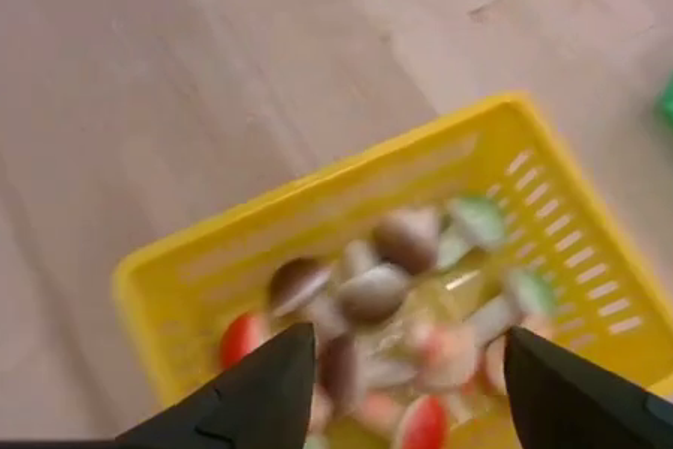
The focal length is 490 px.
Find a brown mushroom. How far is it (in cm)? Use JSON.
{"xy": [301, 300], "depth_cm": 17.8}
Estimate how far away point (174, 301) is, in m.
0.165
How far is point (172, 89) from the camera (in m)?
0.231
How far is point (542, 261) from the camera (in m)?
0.194
